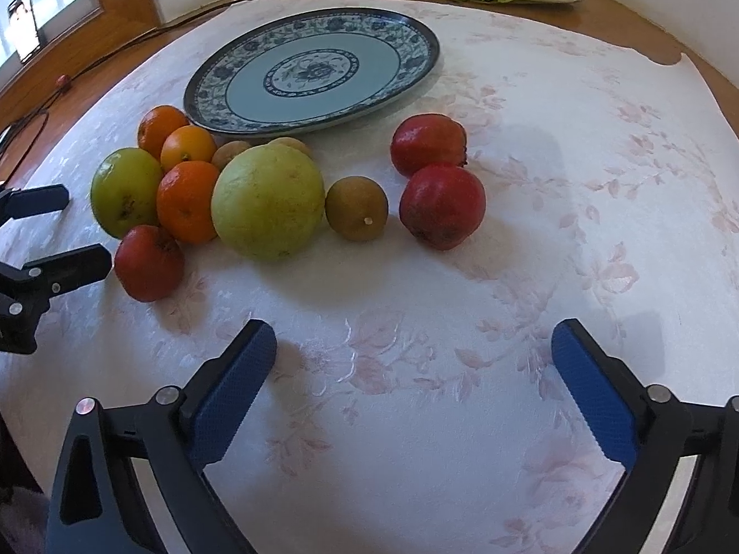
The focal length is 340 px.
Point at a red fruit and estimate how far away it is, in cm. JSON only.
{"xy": [443, 199], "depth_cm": 11.7}
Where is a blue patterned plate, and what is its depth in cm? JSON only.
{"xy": [317, 69], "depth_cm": 21.1}
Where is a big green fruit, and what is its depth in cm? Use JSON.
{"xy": [268, 201], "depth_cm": 10.2}
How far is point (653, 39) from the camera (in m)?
0.326
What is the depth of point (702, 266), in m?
0.125
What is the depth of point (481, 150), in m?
0.168
